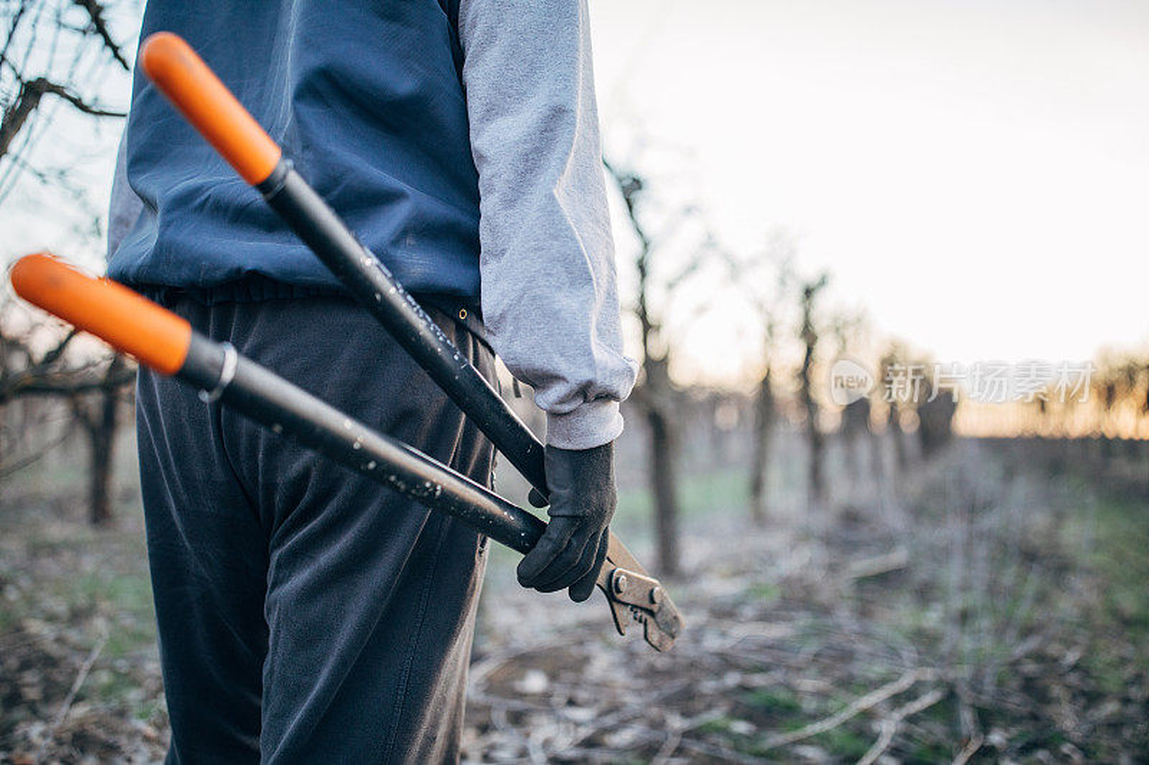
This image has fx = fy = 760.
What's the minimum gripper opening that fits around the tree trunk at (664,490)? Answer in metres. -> approx. 0.138 metres
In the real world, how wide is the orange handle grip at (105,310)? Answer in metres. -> approx. 0.035 metres
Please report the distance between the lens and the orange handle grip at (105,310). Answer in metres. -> approx. 0.489 metres
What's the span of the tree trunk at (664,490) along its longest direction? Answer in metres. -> approx. 1.085 metres
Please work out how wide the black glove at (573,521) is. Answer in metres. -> approx. 0.085 metres
